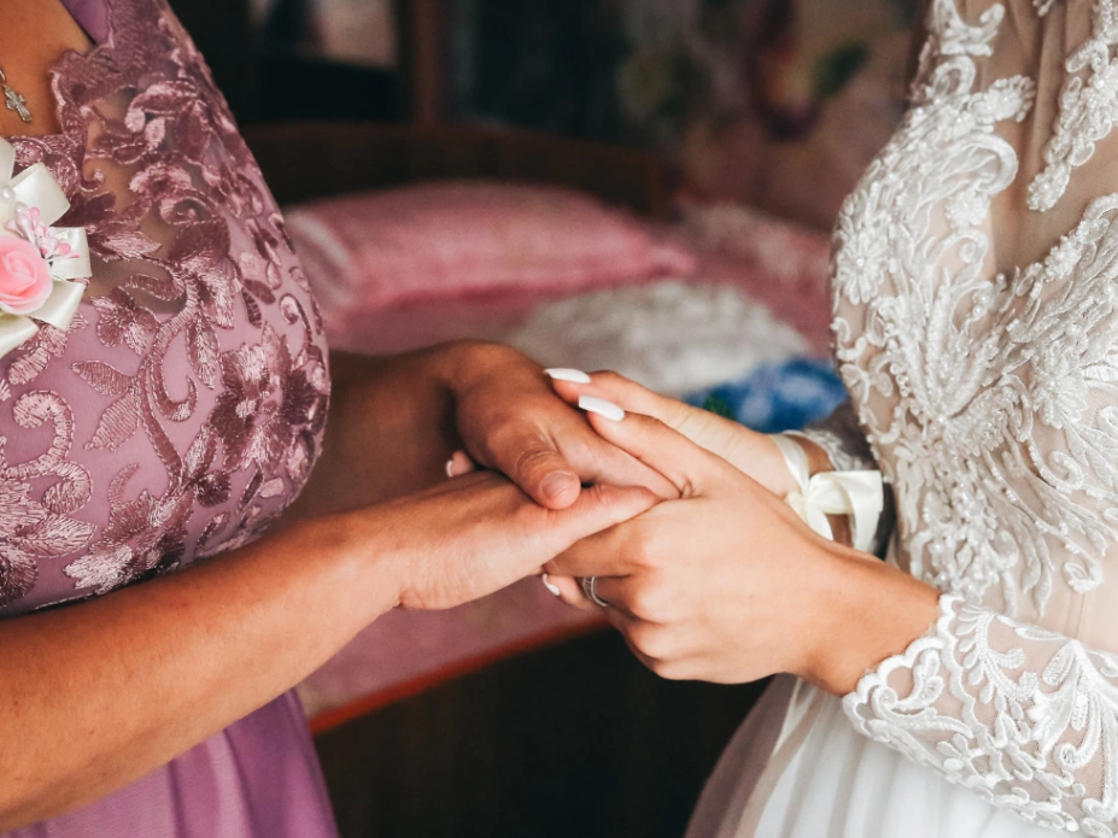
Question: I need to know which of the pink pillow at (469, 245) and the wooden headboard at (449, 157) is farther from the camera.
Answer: the wooden headboard

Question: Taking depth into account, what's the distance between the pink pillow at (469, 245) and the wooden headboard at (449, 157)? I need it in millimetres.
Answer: 398 millimetres

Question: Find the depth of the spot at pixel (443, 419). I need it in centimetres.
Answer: 95.8 centimetres

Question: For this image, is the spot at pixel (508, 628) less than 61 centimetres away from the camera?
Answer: nope

